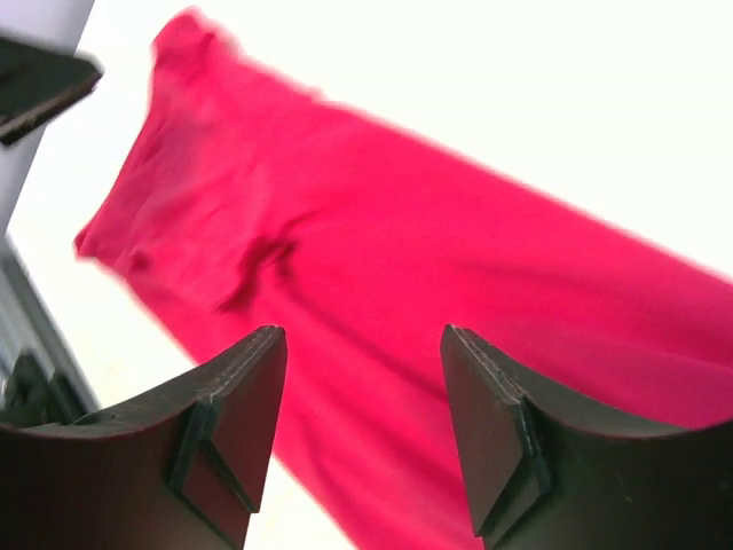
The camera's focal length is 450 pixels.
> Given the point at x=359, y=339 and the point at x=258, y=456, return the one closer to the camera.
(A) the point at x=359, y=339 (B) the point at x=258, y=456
B
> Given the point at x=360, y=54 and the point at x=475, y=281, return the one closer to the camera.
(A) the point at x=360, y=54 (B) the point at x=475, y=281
B
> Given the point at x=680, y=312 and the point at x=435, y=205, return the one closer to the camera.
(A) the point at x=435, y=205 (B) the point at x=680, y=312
B
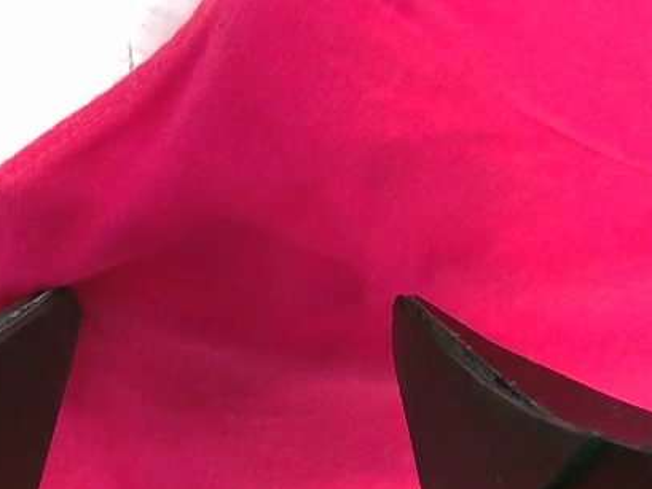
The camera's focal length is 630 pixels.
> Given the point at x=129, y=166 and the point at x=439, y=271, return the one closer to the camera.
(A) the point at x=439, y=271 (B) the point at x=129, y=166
B
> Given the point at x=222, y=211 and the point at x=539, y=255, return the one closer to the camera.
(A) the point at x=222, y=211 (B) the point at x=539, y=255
A
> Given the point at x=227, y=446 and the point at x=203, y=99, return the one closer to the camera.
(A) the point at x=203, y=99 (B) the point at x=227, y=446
A
